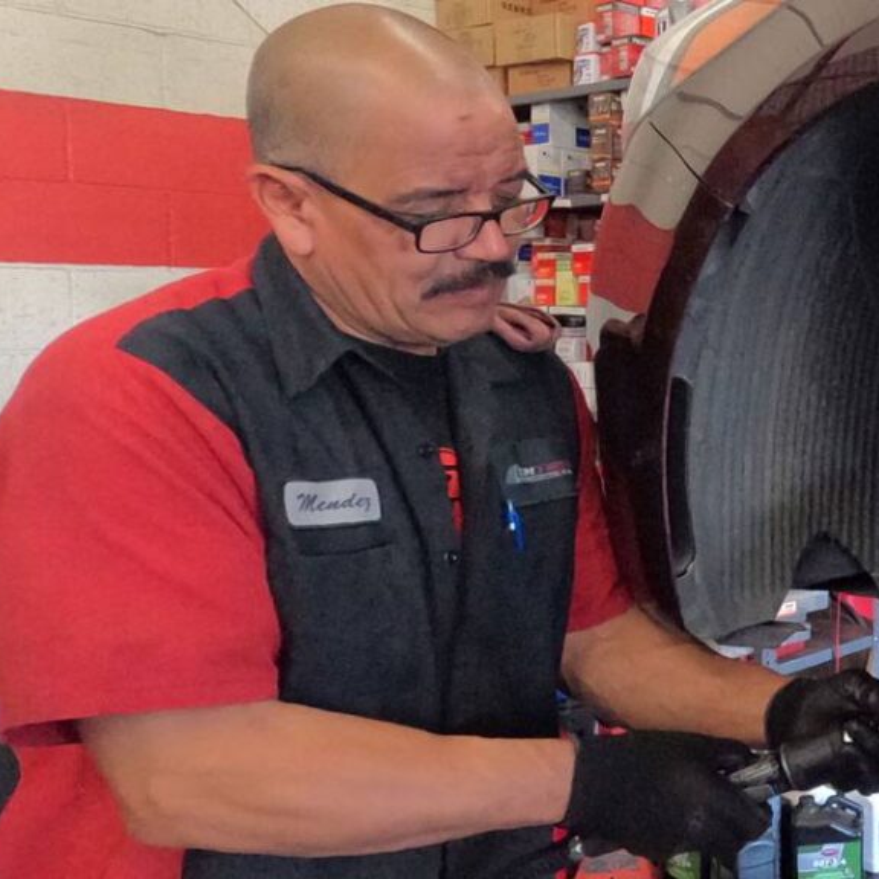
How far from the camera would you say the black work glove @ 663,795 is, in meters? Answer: 1.170 m
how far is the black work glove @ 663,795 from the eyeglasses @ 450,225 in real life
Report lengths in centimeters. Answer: 40.9 cm
